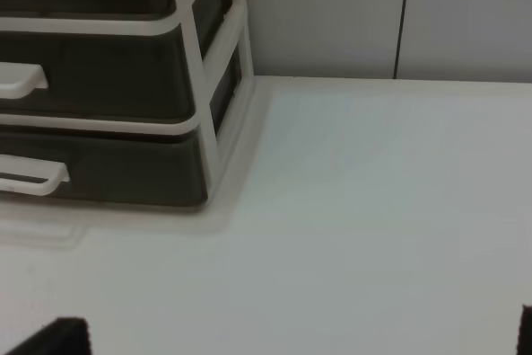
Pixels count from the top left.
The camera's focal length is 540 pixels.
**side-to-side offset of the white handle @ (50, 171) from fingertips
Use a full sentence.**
The lateral offset of the white handle @ (50, 171) from the gripper fingertips is 19.0 cm to the left.

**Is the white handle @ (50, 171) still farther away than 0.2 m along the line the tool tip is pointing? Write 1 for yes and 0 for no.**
1

